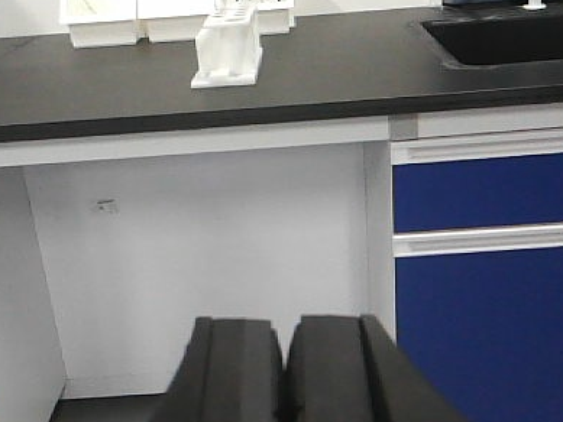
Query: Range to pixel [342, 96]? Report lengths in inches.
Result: 38.6 in
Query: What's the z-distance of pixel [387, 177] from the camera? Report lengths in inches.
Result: 41.4 in
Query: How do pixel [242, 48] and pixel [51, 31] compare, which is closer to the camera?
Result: pixel [242, 48]
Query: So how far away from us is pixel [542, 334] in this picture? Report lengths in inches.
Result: 43.6 in
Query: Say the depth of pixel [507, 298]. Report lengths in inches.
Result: 42.7 in
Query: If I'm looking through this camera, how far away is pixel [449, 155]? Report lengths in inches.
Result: 39.5 in
